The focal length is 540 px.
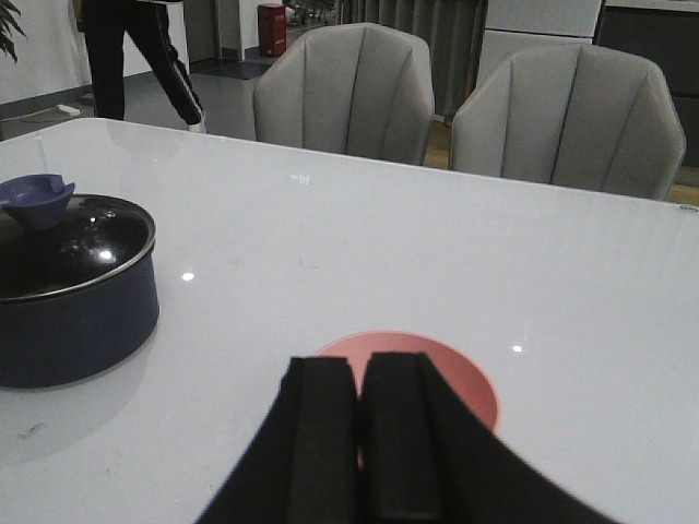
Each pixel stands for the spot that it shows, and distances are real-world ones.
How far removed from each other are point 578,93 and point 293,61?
0.70 meters

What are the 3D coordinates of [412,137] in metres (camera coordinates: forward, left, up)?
(1.304, -0.159, 0.273)

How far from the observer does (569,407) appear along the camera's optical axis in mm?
437

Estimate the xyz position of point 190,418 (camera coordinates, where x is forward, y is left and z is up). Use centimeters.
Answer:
(41.2, 11.9, -12.9)

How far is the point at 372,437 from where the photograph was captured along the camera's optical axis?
0.294 feet

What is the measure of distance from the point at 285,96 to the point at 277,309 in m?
0.99

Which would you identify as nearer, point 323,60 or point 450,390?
point 450,390

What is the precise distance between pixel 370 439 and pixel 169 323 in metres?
0.46

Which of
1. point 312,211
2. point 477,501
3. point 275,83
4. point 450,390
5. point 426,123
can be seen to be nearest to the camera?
point 477,501

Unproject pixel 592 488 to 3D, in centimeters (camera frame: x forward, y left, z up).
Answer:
(37.0, -16.8, -16.3)

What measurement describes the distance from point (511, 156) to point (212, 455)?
1094mm

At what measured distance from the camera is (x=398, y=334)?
42.1cm

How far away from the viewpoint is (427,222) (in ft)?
2.42

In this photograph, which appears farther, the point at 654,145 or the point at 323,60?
the point at 323,60

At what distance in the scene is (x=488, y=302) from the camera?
0.57 metres

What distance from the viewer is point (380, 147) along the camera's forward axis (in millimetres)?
1409

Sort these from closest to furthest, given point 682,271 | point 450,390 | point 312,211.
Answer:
point 450,390
point 682,271
point 312,211

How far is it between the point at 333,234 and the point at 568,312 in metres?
0.29

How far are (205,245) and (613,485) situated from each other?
1.589 ft

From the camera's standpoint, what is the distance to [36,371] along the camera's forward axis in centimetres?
42.2

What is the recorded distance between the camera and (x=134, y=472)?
36.8 centimetres

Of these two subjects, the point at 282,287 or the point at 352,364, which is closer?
the point at 352,364

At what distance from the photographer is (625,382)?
0.47 m
